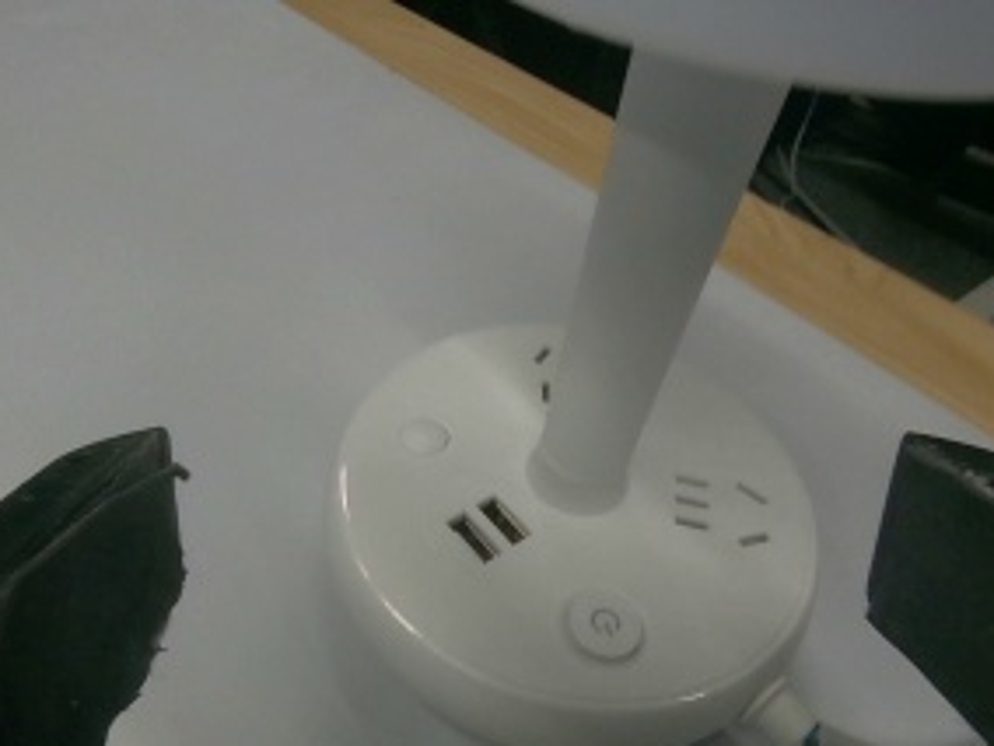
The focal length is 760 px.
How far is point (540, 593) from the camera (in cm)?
15.9
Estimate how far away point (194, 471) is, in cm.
21.1
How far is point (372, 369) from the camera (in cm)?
24.4
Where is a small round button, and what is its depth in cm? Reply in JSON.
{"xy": [603, 625], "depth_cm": 15.4}
